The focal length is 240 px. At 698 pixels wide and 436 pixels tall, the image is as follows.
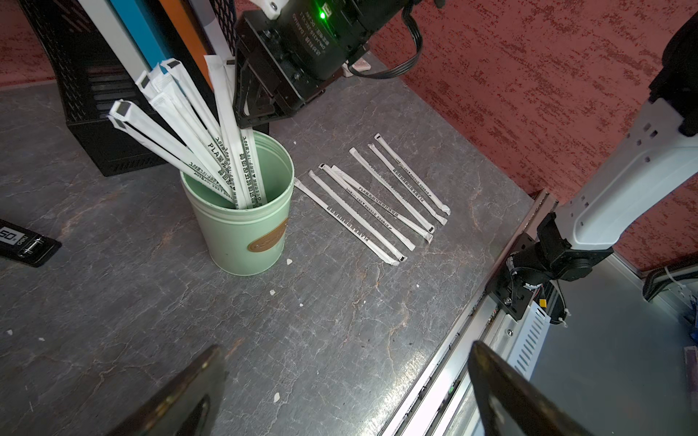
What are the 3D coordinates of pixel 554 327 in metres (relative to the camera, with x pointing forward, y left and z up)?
(0.451, -0.385, -0.193)

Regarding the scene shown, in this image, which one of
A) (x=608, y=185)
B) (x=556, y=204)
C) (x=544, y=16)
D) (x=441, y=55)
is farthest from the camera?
(x=441, y=55)

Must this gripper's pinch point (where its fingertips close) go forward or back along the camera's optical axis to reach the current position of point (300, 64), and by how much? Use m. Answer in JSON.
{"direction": "forward", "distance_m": 0.095}

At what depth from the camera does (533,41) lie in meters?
0.561

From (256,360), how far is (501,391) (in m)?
0.297

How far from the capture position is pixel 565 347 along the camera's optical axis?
0.435m

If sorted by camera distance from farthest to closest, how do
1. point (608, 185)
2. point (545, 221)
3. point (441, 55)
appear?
point (441, 55) → point (545, 221) → point (608, 185)

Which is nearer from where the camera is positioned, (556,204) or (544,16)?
(544,16)

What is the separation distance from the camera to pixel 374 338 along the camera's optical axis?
354 millimetres

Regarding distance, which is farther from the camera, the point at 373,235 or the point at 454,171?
the point at 454,171

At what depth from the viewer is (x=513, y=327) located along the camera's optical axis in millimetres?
425

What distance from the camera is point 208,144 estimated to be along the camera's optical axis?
0.247 meters

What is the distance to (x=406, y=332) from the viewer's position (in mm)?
370

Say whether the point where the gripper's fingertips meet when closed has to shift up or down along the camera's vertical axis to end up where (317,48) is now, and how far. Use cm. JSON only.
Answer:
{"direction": "up", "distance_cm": 16.5}

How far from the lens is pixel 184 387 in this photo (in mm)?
73

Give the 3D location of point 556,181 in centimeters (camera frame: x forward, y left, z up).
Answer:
(65.0, -55.8, 8.6)

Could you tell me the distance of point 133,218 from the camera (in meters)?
0.341

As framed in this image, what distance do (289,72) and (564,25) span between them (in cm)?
66.4

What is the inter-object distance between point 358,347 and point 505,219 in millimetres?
450

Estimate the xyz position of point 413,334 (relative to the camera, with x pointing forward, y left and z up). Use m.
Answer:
(0.372, -0.103, -0.170)

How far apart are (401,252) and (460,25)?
0.607 meters

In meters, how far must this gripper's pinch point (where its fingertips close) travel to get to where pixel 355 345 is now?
0.273

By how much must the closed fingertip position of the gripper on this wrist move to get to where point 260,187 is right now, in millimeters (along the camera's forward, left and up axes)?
(196, 103, 82)

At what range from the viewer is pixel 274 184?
30.8 cm

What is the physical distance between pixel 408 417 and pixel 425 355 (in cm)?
7.8

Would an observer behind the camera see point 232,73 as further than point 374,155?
No

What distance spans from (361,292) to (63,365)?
1.120 feet
